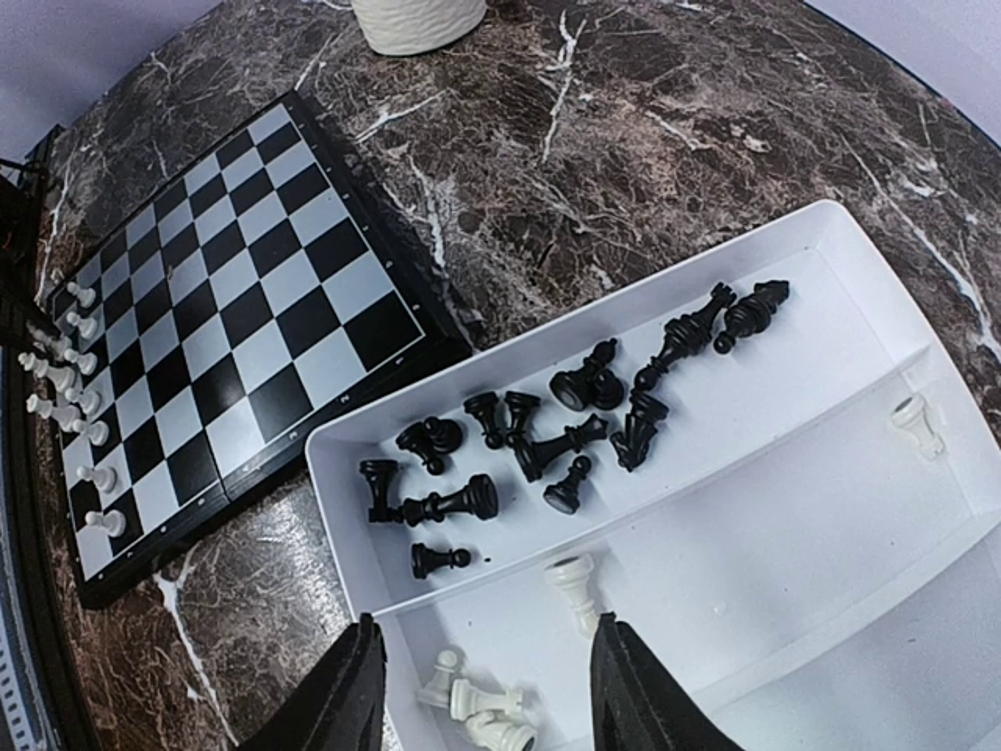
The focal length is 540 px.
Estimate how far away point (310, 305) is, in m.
0.270
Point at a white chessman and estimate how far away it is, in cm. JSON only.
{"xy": [113, 520], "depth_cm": 24.7}
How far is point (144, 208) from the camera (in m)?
0.353
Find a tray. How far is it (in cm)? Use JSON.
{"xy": [804, 567], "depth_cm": 18.4}
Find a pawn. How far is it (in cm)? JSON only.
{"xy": [426, 562], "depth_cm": 21.2}
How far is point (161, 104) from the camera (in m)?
0.456
